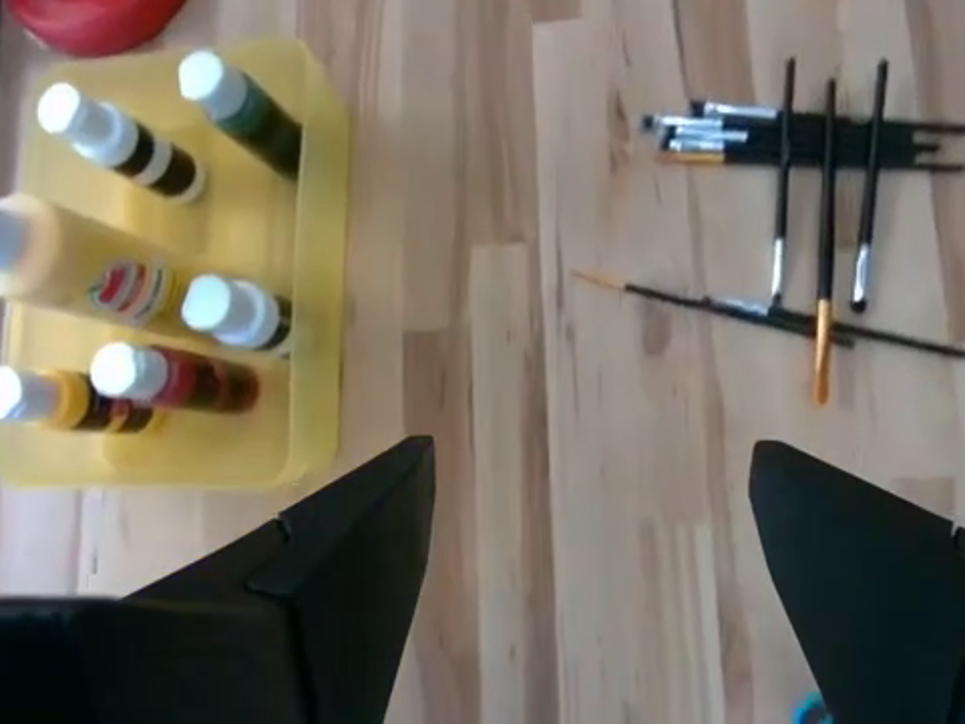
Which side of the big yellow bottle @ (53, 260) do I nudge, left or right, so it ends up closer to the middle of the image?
left
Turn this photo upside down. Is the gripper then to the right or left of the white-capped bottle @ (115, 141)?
left
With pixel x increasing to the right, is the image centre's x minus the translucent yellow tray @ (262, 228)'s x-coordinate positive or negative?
positive
